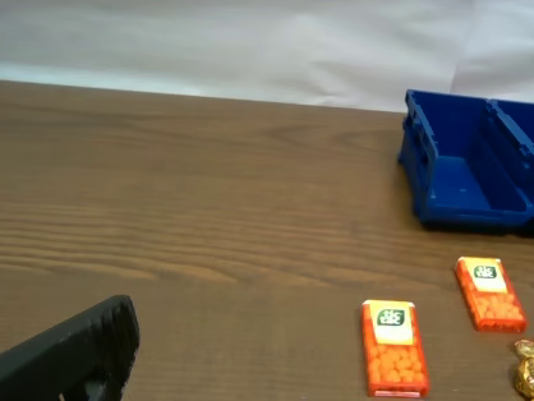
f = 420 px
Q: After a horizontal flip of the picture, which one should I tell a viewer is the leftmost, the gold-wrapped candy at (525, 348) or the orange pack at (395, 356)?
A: the gold-wrapped candy
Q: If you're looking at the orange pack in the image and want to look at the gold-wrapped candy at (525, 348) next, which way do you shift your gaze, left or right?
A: right
